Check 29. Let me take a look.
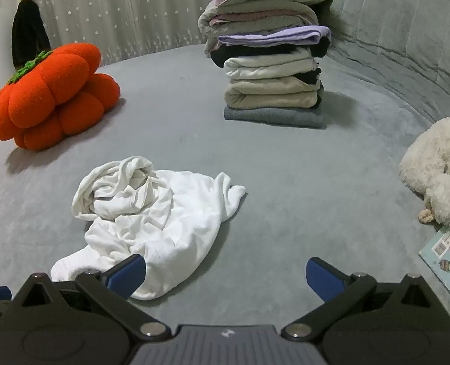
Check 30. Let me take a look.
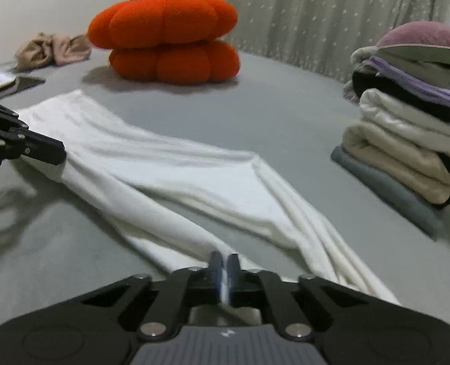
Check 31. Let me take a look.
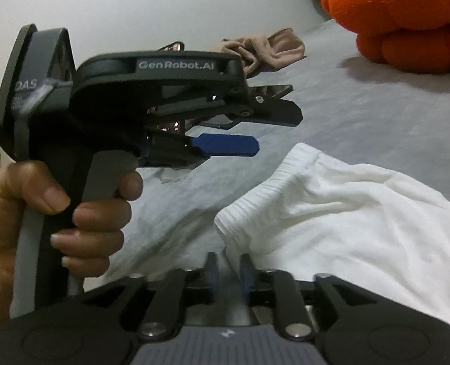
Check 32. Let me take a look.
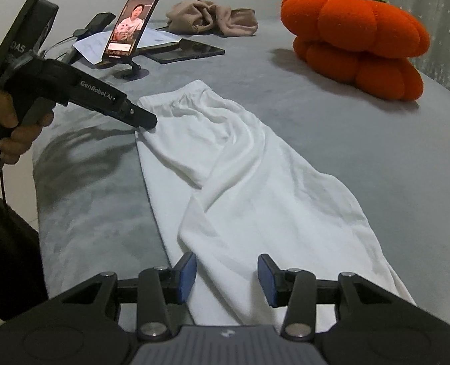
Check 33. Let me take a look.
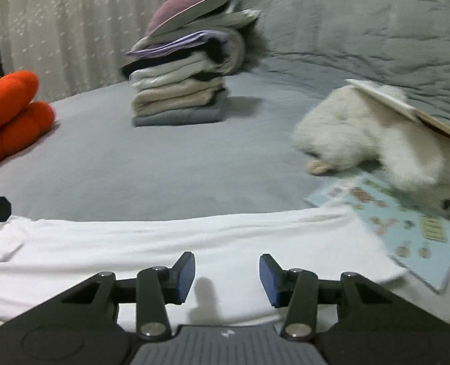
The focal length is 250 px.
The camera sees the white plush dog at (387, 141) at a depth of 9 inches.
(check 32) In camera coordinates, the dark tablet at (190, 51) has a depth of 22 inches.
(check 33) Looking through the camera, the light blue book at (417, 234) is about 7 inches away.
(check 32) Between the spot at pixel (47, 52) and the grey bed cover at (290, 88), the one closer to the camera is the grey bed cover at (290, 88).
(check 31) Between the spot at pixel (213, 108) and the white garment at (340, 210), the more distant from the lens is the white garment at (340, 210).
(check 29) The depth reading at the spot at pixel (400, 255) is 9 inches.
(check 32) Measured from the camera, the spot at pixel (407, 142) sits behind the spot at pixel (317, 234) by 6 inches.
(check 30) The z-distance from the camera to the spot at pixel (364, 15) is 63 inches.
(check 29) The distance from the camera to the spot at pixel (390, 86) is 21 inches.
